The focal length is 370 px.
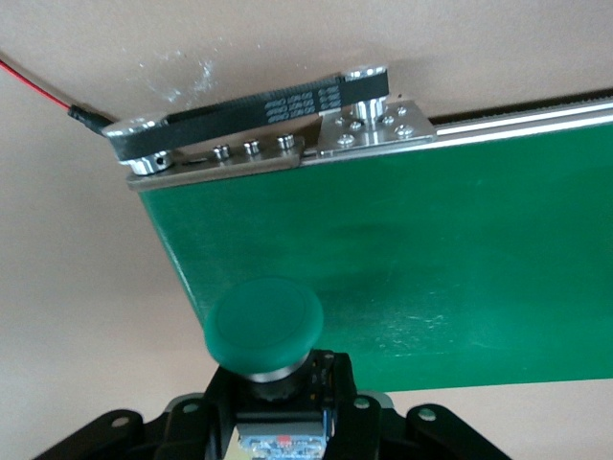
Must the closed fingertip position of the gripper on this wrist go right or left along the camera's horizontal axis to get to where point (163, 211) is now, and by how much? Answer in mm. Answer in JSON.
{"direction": "left", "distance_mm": 56}

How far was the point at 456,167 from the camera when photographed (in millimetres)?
147

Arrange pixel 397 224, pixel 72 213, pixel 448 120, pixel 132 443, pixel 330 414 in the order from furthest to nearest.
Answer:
1. pixel 72 213
2. pixel 448 120
3. pixel 397 224
4. pixel 330 414
5. pixel 132 443

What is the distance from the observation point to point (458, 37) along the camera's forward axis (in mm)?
184

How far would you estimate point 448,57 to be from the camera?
0.189 meters

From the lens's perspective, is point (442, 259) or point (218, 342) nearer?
point (218, 342)

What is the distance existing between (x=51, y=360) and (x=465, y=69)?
406 mm

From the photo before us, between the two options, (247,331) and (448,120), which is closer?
(247,331)

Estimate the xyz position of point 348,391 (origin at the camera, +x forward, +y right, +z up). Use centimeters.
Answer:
(12.8, 1.3, -5.4)

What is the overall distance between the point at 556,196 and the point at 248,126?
13.1 centimetres

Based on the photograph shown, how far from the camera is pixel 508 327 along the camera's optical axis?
187 mm

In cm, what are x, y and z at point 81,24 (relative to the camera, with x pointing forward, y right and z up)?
(19.2, -11.8, 10.9)

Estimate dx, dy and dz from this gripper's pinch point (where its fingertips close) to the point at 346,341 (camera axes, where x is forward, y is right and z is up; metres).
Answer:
(0.036, 0.030, 0.004)

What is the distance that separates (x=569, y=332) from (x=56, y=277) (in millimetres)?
343

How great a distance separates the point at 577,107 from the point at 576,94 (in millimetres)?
66

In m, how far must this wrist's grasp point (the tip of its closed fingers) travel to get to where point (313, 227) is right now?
0.066

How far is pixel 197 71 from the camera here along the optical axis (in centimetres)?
20.0

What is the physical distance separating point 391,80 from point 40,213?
9.69 inches

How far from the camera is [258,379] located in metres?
0.120

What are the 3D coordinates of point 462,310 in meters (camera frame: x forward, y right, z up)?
(0.184, 0.076, -0.038)

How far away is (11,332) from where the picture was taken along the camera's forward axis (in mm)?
321

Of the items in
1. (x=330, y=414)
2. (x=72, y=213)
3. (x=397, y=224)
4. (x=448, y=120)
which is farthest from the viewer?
(x=72, y=213)

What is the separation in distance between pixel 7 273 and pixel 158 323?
0.394ft

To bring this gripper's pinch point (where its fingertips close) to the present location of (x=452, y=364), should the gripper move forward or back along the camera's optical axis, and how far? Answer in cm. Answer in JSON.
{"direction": "forward", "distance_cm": 3.9}

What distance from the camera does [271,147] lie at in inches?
6.37

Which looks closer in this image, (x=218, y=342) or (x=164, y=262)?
(x=218, y=342)

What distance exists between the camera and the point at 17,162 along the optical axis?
235 millimetres
